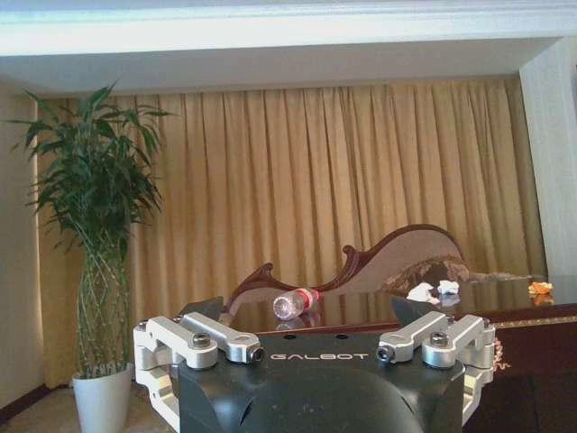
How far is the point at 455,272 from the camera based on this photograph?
2.141 meters

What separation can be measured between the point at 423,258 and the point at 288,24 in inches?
68.65

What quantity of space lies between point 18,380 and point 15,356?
0.555 ft

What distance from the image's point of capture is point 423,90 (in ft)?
10.303

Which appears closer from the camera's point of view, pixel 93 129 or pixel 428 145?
pixel 93 129

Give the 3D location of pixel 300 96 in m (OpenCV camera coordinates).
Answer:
(0.090, -1.069, 3.033)

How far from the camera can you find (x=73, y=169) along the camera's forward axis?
2.070 m

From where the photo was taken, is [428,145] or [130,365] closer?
[130,365]

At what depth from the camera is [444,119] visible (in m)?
3.125

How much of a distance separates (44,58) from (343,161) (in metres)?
2.178

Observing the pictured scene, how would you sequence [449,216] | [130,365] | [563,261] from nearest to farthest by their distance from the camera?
[130,365], [563,261], [449,216]

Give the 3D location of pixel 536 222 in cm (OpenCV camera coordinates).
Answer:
(213.0, 0.7, 303.2)

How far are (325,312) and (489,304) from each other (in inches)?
15.92

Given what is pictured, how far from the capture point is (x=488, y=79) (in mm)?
3187

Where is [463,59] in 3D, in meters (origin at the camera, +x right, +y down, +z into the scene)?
(1.298, -1.208, 2.626)

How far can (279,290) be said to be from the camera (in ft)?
7.610

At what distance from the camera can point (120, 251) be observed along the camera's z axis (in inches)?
91.91

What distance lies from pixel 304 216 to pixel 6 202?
217.7 cm

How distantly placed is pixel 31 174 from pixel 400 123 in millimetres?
3062

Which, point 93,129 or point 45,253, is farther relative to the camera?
point 45,253

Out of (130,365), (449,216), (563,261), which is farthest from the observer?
(449,216)

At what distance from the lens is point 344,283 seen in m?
2.386

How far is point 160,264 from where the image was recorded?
282.0cm
